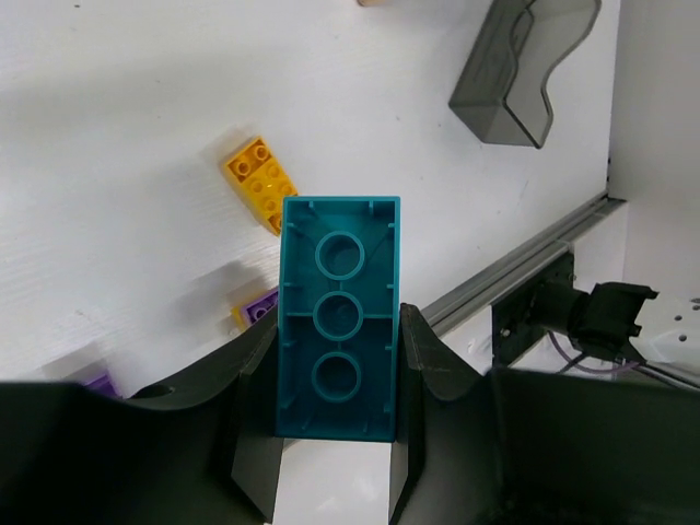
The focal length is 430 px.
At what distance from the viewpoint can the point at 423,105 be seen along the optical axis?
38.7cm

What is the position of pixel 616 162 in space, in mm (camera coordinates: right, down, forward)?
(439, -171, 701)

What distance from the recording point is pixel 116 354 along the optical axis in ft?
0.90

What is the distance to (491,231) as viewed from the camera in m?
0.50

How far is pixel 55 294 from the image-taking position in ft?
0.80

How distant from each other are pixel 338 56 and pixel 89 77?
0.558 ft

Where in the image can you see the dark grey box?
[524, 71]

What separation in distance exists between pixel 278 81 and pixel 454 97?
0.18 meters

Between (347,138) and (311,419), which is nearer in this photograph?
(311,419)

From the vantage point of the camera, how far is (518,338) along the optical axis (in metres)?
0.58

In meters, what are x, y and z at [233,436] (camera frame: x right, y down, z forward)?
(-0.023, 0.033, 0.083)

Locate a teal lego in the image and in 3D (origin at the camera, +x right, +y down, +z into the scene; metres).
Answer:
(340,317), at (-0.003, 0.014, 0.120)

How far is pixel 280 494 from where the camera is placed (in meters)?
0.39

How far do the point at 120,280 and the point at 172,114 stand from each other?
0.351 feet

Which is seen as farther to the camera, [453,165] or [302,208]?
[453,165]

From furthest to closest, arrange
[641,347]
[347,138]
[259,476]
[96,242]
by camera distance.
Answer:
[641,347] > [347,138] > [96,242] > [259,476]

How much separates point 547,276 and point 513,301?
0.08 meters

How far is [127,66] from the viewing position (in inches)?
9.43

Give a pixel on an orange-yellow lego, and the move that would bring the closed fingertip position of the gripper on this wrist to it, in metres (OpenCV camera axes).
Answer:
[260,184], offset (-0.053, -0.071, 0.135)

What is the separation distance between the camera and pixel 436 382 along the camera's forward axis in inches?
3.10
